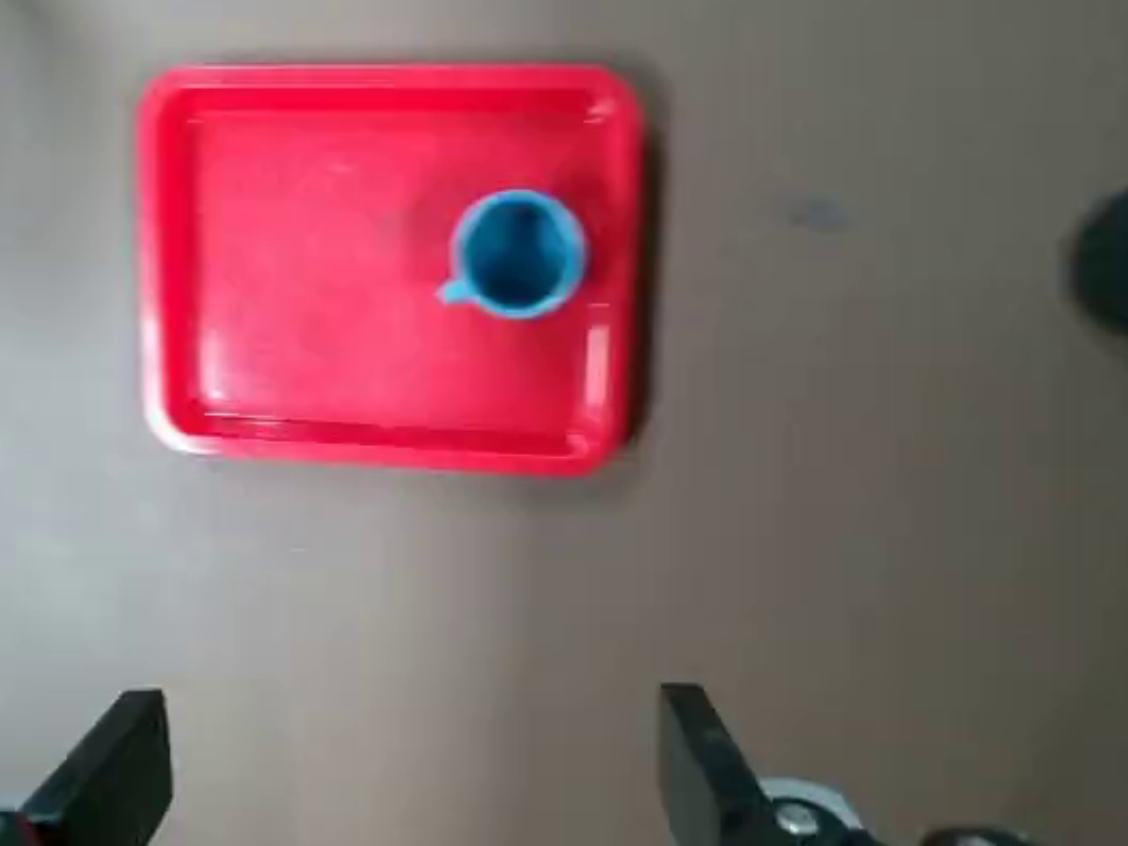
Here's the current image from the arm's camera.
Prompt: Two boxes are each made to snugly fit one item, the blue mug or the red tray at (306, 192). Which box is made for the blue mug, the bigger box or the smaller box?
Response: the smaller box

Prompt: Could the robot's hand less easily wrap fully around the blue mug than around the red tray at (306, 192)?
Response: no

